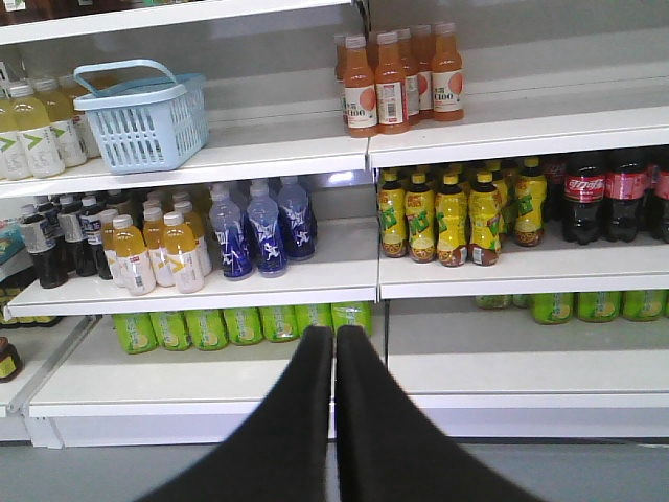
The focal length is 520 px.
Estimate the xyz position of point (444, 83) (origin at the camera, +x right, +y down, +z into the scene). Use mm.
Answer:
(239, -324, 1094)

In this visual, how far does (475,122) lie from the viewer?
1.082 meters

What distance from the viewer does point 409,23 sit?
1.214 m

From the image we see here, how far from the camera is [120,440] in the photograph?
1237 mm

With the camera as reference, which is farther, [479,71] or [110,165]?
[479,71]

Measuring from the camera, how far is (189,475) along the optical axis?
0.066 m

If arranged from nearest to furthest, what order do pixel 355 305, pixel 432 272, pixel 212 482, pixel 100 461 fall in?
pixel 212 482 < pixel 432 272 < pixel 355 305 < pixel 100 461

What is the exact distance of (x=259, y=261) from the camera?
1092 mm

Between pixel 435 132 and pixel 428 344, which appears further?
pixel 428 344

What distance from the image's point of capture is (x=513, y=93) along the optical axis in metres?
1.236

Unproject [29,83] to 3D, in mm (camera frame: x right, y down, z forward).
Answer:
(-637, -324, 1099)

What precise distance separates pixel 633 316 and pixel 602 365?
20.1 cm

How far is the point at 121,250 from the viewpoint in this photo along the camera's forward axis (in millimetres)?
1056

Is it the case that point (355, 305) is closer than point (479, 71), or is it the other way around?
point (355, 305)

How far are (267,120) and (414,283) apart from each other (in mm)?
611

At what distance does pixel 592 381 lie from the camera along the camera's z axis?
112.7 centimetres

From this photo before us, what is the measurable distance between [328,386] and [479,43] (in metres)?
1.272

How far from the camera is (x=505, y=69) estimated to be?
1.220 metres

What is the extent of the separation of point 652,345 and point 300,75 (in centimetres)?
105.2

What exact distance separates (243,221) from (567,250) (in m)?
0.707

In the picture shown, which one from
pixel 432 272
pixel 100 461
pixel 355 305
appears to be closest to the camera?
pixel 432 272

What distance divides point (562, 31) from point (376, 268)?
0.689 m

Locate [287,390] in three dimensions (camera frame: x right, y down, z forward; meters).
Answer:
(-0.006, 0.022, 0.075)
